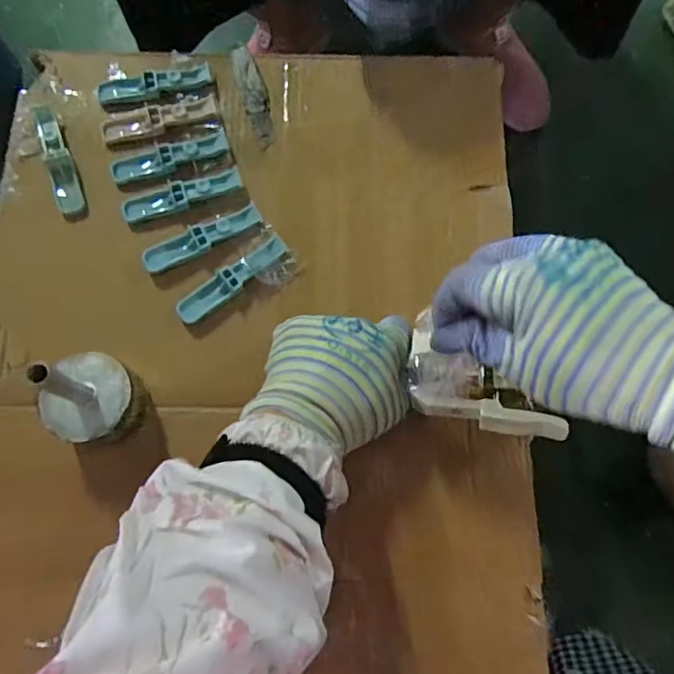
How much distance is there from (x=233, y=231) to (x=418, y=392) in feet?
0.673

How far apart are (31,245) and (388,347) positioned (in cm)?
30.5

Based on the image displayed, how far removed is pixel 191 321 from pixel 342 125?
0.220 metres

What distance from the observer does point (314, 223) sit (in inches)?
17.54

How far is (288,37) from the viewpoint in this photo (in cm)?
74.1

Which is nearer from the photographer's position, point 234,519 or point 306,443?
point 234,519

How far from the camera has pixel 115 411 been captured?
0.375 metres

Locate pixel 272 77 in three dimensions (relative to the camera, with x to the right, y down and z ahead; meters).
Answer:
(-0.059, -0.237, 0.484)

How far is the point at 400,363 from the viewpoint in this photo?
1.180 ft

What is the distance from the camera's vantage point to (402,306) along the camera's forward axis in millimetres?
434

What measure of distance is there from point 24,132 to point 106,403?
0.870ft

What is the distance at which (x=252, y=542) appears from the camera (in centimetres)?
23.4

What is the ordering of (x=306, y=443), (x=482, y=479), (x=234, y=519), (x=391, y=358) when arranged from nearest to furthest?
(x=234, y=519) → (x=306, y=443) → (x=391, y=358) → (x=482, y=479)

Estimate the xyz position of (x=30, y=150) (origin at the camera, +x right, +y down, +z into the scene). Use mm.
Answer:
(-259, -158, 451)

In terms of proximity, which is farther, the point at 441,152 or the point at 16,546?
the point at 441,152

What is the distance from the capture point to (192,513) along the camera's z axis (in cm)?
24.9

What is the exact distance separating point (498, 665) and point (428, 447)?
15.7cm

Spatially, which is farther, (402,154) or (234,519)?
(402,154)

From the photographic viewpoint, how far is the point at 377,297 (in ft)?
1.424

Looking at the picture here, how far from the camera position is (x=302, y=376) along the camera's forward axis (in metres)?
0.343

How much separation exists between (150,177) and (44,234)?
0.320ft

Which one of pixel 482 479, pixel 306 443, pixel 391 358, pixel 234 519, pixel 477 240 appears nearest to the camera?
pixel 234 519

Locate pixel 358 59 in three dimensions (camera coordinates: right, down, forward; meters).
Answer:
(0.020, -0.254, 0.486)
